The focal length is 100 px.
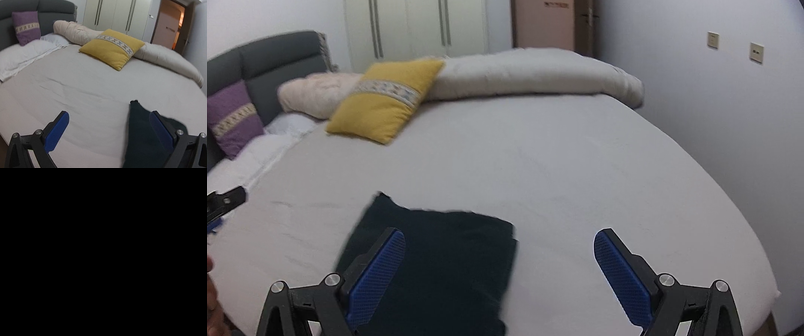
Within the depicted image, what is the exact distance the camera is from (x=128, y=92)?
463 mm

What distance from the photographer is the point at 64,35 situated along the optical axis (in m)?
1.057

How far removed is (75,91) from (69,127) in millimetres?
177

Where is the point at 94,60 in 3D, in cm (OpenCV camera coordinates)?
(-6.6, -17.7, 72.2)

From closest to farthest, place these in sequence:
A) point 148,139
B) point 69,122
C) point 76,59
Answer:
point 148,139, point 69,122, point 76,59

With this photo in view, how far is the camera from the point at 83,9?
1.869 meters

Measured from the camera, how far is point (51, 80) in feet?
1.520

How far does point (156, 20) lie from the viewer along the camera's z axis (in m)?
2.033

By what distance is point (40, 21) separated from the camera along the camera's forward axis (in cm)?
92.9

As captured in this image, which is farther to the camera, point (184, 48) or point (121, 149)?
point (184, 48)

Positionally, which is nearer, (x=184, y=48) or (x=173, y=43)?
(x=184, y=48)

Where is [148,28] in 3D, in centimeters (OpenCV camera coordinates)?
(120.0, -151.6, 213.1)

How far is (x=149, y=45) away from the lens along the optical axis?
2.753ft

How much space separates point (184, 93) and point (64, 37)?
135.1cm

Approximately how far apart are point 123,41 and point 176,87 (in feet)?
1.815

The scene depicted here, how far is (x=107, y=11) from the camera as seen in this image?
1.844 m

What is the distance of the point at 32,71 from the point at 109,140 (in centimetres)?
61.1

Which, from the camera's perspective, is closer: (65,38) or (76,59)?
(76,59)

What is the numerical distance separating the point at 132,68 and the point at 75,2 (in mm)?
2084

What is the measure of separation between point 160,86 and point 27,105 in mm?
728

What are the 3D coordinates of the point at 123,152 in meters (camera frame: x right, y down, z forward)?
(0.054, 0.202, 0.232)

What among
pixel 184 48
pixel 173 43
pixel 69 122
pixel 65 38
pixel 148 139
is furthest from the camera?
pixel 173 43

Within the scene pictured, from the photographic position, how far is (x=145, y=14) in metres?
1.651
